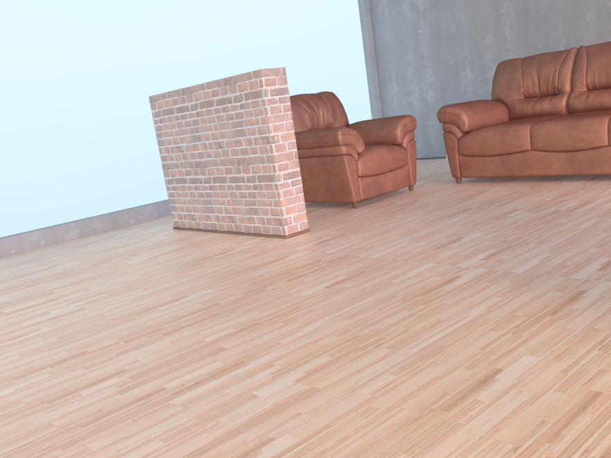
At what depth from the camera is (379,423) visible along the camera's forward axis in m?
1.50

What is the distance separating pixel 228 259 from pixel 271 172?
2.17ft

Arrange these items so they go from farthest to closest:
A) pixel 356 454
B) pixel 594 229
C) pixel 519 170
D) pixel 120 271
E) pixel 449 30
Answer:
pixel 449 30, pixel 519 170, pixel 120 271, pixel 594 229, pixel 356 454

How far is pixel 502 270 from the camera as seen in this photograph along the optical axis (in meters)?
2.59

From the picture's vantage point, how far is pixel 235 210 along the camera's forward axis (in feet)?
14.1

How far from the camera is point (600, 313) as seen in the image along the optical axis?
1985 millimetres

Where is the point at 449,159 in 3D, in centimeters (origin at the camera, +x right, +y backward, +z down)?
(121, -516, -58)

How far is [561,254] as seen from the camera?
2.70 metres

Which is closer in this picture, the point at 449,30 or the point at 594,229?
the point at 594,229

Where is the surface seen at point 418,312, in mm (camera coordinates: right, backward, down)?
(412, -2243, 305)

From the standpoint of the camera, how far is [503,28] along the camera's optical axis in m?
6.39

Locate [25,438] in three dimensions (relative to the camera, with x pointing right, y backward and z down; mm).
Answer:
(-779, -1698, 583)

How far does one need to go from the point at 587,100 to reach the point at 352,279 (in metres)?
3.09

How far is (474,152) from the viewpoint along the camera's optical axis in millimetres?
4956

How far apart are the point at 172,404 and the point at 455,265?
1.51 metres

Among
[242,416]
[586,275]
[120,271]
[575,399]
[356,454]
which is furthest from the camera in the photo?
[120,271]

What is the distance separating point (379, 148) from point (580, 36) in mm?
2556

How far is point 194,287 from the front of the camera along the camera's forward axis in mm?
3063

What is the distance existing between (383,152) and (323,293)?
242 cm

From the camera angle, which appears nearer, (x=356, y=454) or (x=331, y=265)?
(x=356, y=454)

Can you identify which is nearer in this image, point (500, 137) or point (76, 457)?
point (76, 457)

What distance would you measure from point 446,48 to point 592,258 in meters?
4.87

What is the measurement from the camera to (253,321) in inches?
94.9
